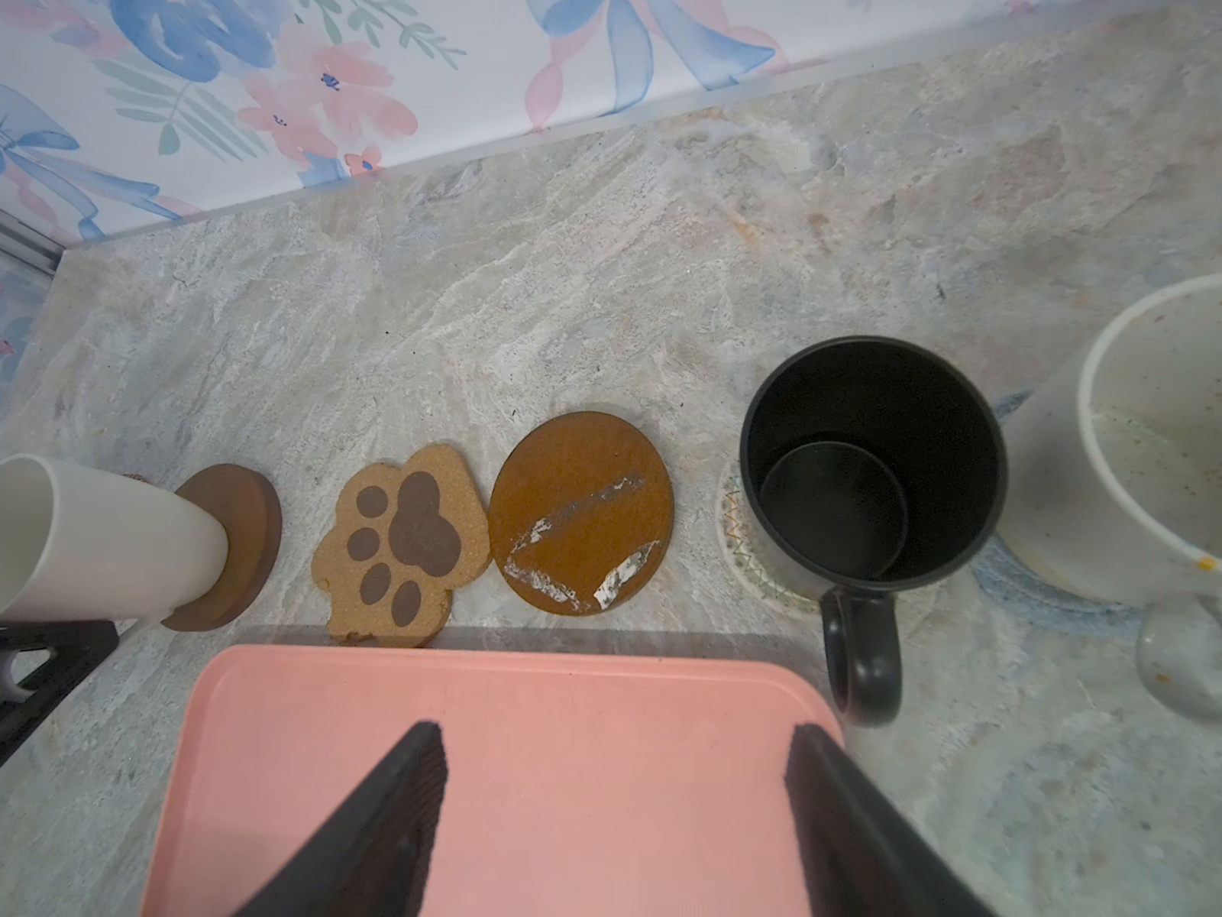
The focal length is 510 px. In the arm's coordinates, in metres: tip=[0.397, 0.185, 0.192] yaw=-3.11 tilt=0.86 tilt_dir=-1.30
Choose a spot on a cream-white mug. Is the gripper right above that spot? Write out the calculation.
Cream-white mug: pixel (66, 542)
Where the gripper would land: (719, 701)
Gap right in the picture ~ -0.315 m
Gap up in the picture ~ 0.067 m
Picture right, in the arm's axes = (cos(yaw), sin(yaw)) = (cos(-3.11), sin(-3.11)) = (-1.000, -0.032)
Picture up, in the arm's axes = (-sin(yaw), cos(yaw)) = (0.032, -1.000)
Move = gap right * picture right + gap up * picture up = -0.315 * (-1.000, -0.032) + 0.067 * (0.032, -1.000) = (0.317, -0.057) m
Goal = tip + move = (0.397, 0.185) + (0.317, -0.057) = (0.714, 0.128) m
Length of the move = sqrt(0.317**2 + (-0.057)**2) = 0.322 m
Lined up (within 0.02 m)? 0.322 >= 0.02, so no
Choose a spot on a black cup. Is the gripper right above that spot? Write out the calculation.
Black cup: pixel (870, 437)
Where the gripper would land: (719, 701)
Gap right in the picture ~ 0.082 m
Gap up in the picture ~ 0.111 m
Picture right, in the arm's axes = (cos(yaw), sin(yaw)) = (cos(-3.11), sin(-3.11)) = (-1.000, -0.032)
Picture up, in the arm's axes = (-sin(yaw), cos(yaw)) = (0.032, -1.000)
Move = gap right * picture right + gap up * picture up = 0.082 * (-1.000, -0.032) + 0.111 * (0.032, -1.000) = (-0.078, -0.114) m
Goal = tip + move = (0.397, 0.185) + (-0.078, -0.114) = (0.319, 0.071) m
Length of the move = sqrt((-0.078)**2 + (-0.114)**2) = 0.138 m
Lined up (within 0.02 m)? 0.138 >= 0.02, so no
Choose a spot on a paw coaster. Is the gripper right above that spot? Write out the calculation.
Paw coaster: pixel (406, 545)
Where the gripper would land: (719, 701)
Gap right in the picture ~ -0.194 m
Gap up in the picture ~ 0.081 m
Picture right, in the arm's axes = (cos(yaw), sin(yaw)) = (cos(-3.11), sin(-3.11)) = (-1.000, -0.032)
Picture up, in the arm's axes = (-sin(yaw), cos(yaw)) = (0.032, -1.000)
Move = gap right * picture right + gap up * picture up = -0.194 * (-1.000, -0.032) + 0.081 * (0.032, -1.000) = (0.197, -0.075) m
Goal = tip + move = (0.397, 0.185) + (0.197, -0.075) = (0.594, 0.110) m
Length of the move = sqrt(0.197**2 + (-0.075)**2) = 0.211 m
Lined up (within 0.02 m)? 0.211 >= 0.02, so no
